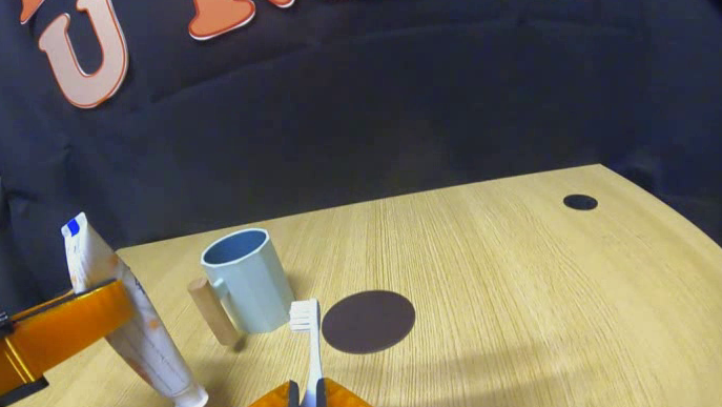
Please verify whether the lens is less than 220 millimetres from pixel (x=36, y=228). (Y/N)
Answer:
N.
is the camera less than 200 millimetres away from pixel (x=351, y=278)
(Y/N)
Answer:
N.
Pixel (x=351, y=278) to pixel (x=60, y=379), how far? Reply in plain English.
Answer:
Taking depth into account, pixel (x=351, y=278) and pixel (x=60, y=379) are 396 millimetres apart.
Between pixel (x=119, y=35) and pixel (x=508, y=387), what's the distance? Reply in plain English.
Answer:
Pixel (x=119, y=35) and pixel (x=508, y=387) sit about 744 millimetres from each other.
How long would a straight line from pixel (x=54, y=266) to pixel (x=36, y=228) be? Reply in plain English.
Answer:
A straight line from pixel (x=54, y=266) to pixel (x=36, y=228) would be 118 millimetres long.
Pixel (x=54, y=266) or pixel (x=508, y=387), farther from camera? Reply in plain English.
Answer:
As for pixel (x=54, y=266) and pixel (x=508, y=387), the farther away is pixel (x=54, y=266).
how far away is pixel (x=119, y=35) from the camera in this shot
Reply in plain English.
Answer:
The picture puts pixel (x=119, y=35) at a depth of 406 millimetres.
